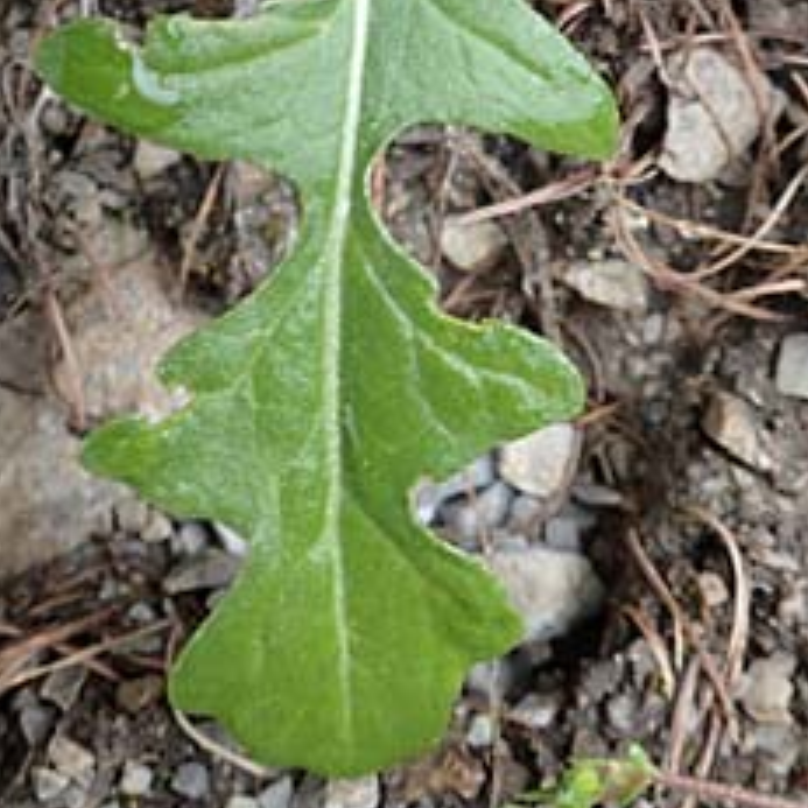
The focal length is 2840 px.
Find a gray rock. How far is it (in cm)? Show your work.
Pixel: (708, 117)
Endpoints: (694, 183), (722, 54)
Span in the image = sqrt((722 - 694)^2 + (183 - 54)^2) = 132 px
True span ≈ 1.3 cm
Depth = focal length * true span / span in the image = 2840 * 1.3 / 132 = 28.0 cm
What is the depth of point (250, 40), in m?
0.255
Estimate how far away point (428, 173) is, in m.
0.284
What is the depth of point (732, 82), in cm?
28.6
